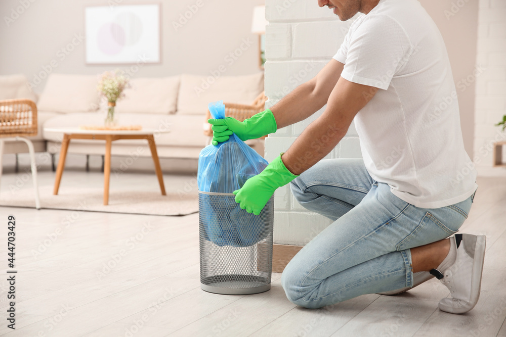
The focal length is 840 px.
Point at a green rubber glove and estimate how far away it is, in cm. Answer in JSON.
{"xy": [243, 127], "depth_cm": 307.8}
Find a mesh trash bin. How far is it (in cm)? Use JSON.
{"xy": [234, 245], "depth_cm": 299.5}
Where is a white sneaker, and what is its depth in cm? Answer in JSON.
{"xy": [463, 274], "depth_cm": 284.0}
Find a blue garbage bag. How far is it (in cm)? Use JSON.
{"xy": [221, 186], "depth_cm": 297.2}
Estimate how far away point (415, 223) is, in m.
2.813
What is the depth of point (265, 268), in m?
3.093
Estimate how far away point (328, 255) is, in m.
2.835
